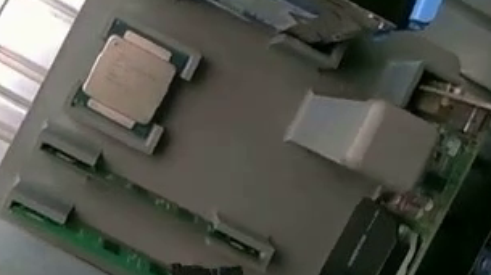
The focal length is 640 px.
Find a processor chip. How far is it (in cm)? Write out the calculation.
Pixel: (126, 84)
Edge pixels: (108, 118), (149, 42)
Size in the image = sqrt((149 - 108)**2 + (118 - 42)**2) = 86 px
True size ~ 4.9 cm
Depth = focal length * true size / size in the image = 640 * 4.9 / 86 = 36.5 cm
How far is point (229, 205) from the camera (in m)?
0.370
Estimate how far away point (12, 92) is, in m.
0.377
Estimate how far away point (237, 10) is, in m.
0.348
